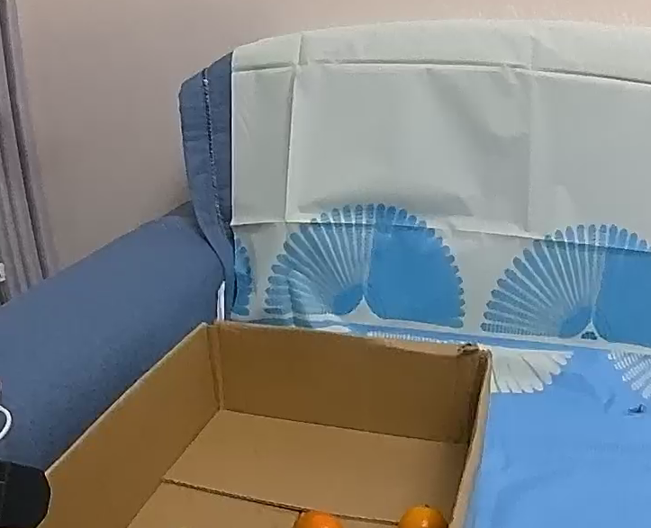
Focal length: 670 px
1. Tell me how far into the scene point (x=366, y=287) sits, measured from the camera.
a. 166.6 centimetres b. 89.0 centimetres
b.
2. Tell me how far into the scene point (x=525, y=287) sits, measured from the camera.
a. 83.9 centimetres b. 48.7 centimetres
a.
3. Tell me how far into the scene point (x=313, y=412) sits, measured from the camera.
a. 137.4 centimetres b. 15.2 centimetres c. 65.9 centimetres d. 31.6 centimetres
c.
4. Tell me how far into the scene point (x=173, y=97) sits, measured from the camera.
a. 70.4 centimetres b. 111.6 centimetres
b.
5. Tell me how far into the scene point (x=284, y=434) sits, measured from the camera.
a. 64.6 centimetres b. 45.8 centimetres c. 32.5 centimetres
a.
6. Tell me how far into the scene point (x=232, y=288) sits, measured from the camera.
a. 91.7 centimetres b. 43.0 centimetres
a.
